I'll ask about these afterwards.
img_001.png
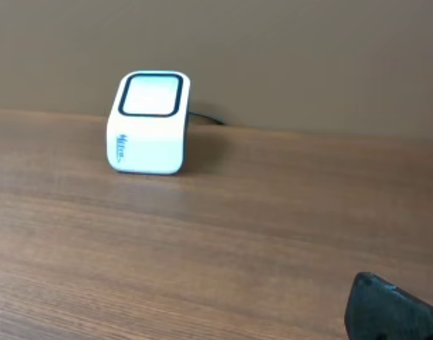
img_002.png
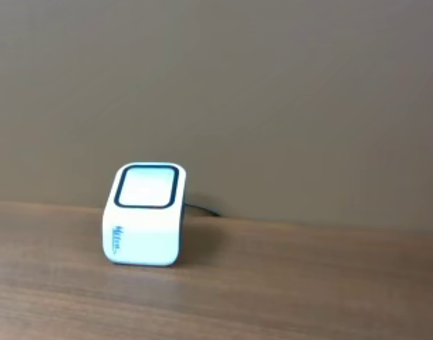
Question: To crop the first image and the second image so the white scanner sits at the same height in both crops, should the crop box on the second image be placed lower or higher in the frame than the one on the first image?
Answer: lower

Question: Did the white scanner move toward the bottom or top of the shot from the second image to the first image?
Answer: top

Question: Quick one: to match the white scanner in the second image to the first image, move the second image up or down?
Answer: up

